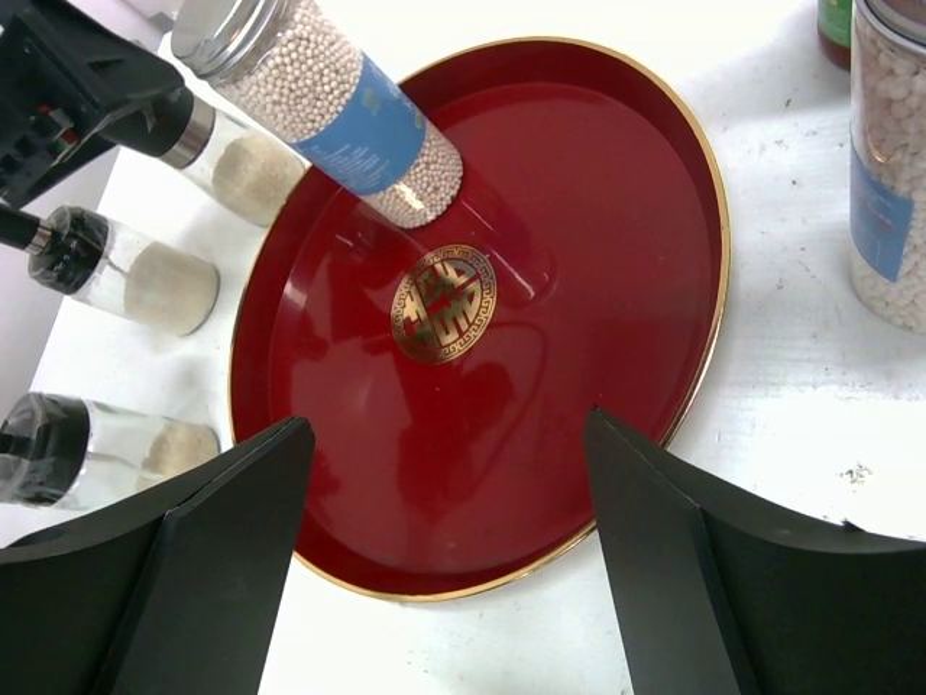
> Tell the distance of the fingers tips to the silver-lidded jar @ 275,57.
About 179 millimetres.
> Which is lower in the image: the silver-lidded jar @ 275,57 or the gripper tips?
The gripper tips.
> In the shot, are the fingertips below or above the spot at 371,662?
Above.
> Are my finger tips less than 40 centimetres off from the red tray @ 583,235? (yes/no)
Yes.
